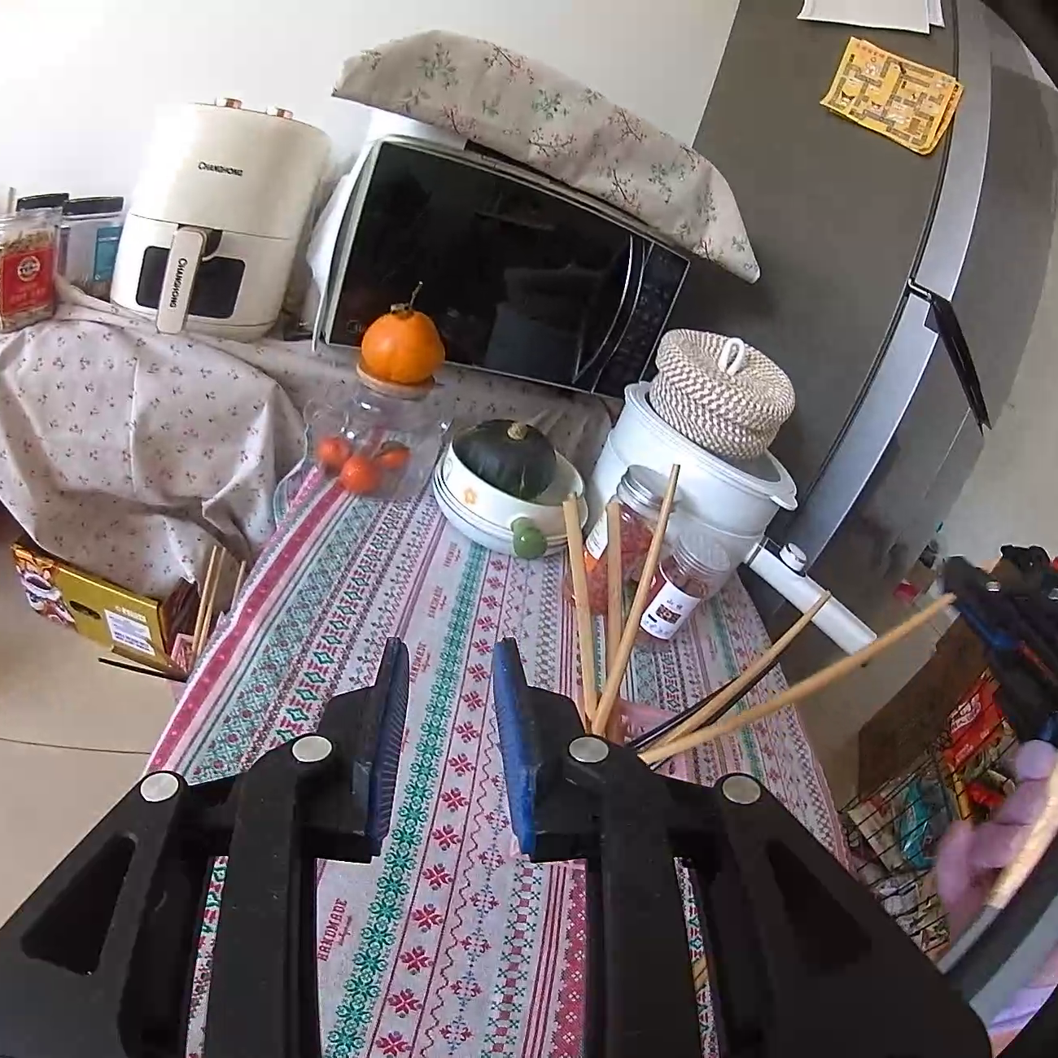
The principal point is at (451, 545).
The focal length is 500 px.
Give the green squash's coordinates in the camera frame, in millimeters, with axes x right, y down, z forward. (50, -76, 498)
